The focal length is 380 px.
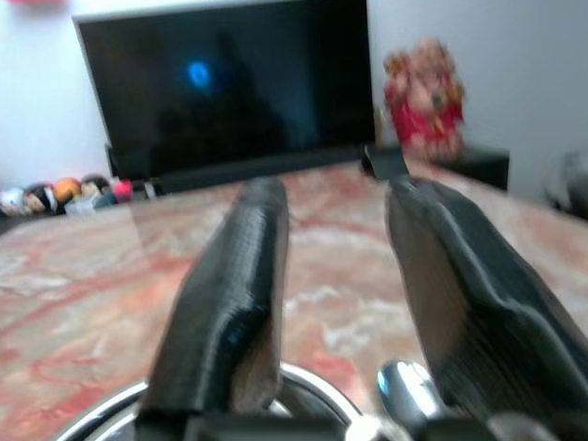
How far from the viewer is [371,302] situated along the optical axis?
13.84 inches

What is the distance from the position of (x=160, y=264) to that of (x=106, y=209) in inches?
17.12

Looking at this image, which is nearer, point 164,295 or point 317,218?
point 164,295

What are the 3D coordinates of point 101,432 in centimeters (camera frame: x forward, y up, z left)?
(19.8, -11.2, 10.2)

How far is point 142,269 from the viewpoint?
49.8 cm

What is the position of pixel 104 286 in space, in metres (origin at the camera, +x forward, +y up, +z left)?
(0.466, -0.082, 0.235)

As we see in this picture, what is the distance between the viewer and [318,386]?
207 mm

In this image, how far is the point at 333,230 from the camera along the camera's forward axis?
1.736 ft

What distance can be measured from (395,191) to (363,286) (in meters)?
0.299

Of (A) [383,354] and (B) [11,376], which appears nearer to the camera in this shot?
(A) [383,354]

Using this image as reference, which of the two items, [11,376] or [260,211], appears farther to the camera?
[11,376]

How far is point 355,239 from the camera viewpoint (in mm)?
488

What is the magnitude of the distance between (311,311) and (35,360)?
25.5 centimetres

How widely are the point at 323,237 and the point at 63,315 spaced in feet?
1.046

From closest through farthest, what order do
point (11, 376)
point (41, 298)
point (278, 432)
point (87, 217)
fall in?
1. point (278, 432)
2. point (11, 376)
3. point (41, 298)
4. point (87, 217)

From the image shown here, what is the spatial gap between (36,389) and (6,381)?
1.56 inches

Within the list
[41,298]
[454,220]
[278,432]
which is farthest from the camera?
[41,298]

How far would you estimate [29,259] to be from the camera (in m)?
0.598

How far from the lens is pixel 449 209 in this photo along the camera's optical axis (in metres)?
0.072

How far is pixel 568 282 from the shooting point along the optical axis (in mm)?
341

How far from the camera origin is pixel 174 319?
62 mm

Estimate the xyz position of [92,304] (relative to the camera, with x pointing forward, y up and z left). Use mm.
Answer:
(426, -96, 228)

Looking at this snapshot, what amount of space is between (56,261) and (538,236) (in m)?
0.662
